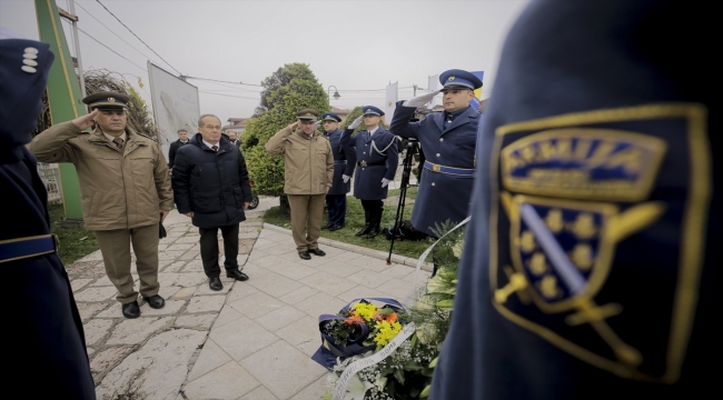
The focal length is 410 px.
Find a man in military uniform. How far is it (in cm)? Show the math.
Position in the image: (117, 191)
Opposite edges: (88, 96), (152, 307)
Apparent span = √((152 - 88)² + (307 - 96)²) = 220 px
Actual span ≈ 178.9 cm
Depth = focal length · actual span / apparent span = 410 · 178.9 / 220 = 333.4 cm
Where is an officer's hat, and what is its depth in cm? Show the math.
Position in the image: (107, 101)
Opposite edges: (82, 100), (129, 101)
Apparent span = √((129 - 82)² + (101 - 100)²) = 47 px
Actual span ≈ 36.6 cm
Depth = focal length · actual span / apparent span = 410 · 36.6 / 47 = 319.3 cm
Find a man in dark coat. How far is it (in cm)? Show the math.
Position in the image: (214, 195)
Opposite edges: (205, 115), (223, 288)
Apparent span = √((223 - 205)² + (288 - 115)²) = 174 px
Actual span ≈ 165.5 cm
Depth = focal length · actual span / apparent span = 410 · 165.5 / 174 = 390.0 cm
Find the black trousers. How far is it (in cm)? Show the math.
Position in the image: (214, 249)
Opposite edges: (214, 277), (223, 227)
Apparent span = √((223 - 214)² + (277 - 227)²) = 51 px
Actual span ≈ 50.0 cm
Depth = focal length · actual span / apparent span = 410 · 50.0 / 51 = 402.0 cm
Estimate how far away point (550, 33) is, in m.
0.94
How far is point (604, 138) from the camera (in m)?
0.90
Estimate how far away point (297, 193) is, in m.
4.84
